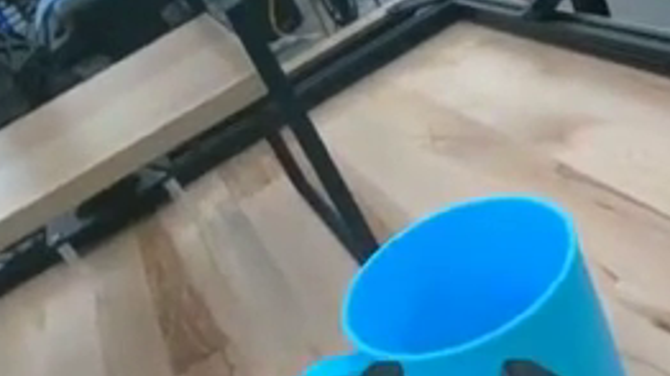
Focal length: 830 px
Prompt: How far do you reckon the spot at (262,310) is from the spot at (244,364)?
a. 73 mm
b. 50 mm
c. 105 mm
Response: b

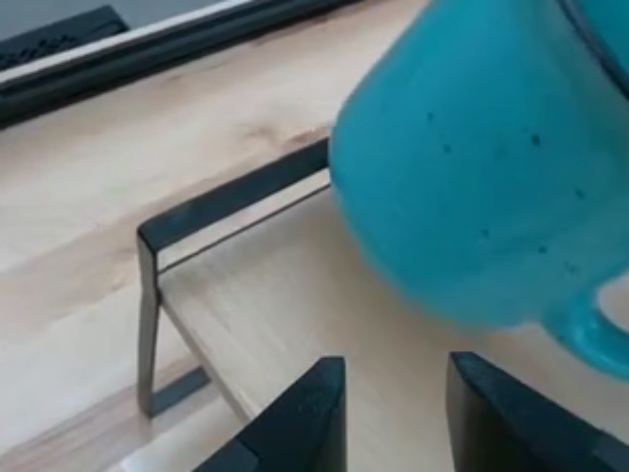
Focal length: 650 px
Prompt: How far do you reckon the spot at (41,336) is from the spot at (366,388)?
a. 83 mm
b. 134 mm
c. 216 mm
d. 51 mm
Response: c

